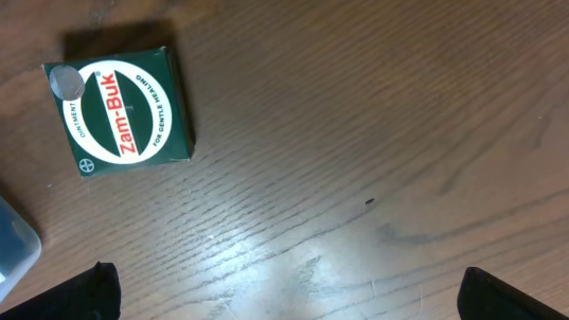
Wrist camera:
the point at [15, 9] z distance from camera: 18.6 cm
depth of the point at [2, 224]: 20.8 cm
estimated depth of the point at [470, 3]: 21.1 cm
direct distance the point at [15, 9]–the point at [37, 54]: 2.4 cm
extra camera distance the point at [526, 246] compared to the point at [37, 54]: 8.4 cm
